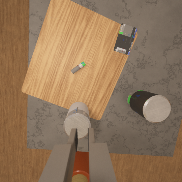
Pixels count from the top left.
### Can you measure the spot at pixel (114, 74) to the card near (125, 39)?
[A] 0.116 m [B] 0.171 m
[A]

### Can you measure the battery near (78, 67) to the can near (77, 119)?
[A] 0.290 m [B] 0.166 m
[B]

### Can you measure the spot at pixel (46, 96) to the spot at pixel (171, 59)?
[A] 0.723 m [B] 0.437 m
[B]

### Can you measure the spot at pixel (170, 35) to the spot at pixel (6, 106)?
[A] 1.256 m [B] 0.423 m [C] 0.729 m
[A]

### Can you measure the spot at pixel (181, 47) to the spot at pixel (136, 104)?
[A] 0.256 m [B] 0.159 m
[A]

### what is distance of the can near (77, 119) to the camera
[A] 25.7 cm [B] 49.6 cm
[A]

